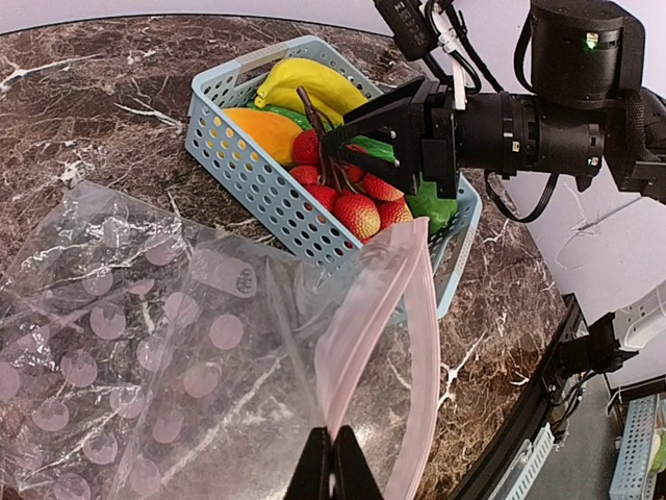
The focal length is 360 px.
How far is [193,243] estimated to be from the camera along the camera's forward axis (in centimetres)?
29.6

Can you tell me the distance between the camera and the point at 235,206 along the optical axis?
33.2cm

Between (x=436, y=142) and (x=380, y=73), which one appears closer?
(x=436, y=142)

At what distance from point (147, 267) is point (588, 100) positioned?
0.333m

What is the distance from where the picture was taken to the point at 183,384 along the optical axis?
0.245 metres

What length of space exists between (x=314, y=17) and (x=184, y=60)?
12.98 inches

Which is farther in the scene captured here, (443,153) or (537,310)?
(537,310)

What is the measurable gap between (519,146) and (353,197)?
0.138m

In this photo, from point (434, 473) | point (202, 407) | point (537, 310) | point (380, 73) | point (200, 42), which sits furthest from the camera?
point (380, 73)

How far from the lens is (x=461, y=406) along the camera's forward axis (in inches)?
14.67

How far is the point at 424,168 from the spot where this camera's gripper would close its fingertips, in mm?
184

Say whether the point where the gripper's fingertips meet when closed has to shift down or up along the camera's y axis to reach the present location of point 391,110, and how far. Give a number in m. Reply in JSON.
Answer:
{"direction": "up", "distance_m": 0.146}

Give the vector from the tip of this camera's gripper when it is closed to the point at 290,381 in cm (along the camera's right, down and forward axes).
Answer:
(-3.1, 5.7, 19.8)

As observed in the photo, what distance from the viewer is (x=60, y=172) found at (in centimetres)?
25.2

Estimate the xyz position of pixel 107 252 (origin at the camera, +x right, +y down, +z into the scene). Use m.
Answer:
(-0.175, 0.001, 0.253)

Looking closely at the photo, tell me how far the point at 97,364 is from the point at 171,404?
6.3cm

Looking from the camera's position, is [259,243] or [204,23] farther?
[204,23]

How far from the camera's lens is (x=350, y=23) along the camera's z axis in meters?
0.638

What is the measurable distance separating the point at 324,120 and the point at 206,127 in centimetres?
15.8

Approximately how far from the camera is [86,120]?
0.924ft

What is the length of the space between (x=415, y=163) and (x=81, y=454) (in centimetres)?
31.3

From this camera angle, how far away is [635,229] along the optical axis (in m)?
0.530

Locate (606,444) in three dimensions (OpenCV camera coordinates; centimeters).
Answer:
(62.5, 42.6, 53.5)

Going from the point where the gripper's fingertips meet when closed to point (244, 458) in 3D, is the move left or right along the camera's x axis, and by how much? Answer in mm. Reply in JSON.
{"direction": "left", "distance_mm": 65}

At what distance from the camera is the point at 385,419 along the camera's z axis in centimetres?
31.2

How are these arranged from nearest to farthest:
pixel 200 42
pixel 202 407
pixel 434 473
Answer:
pixel 202 407 → pixel 434 473 → pixel 200 42

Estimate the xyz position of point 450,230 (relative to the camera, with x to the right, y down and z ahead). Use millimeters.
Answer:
(148, -24, 401)
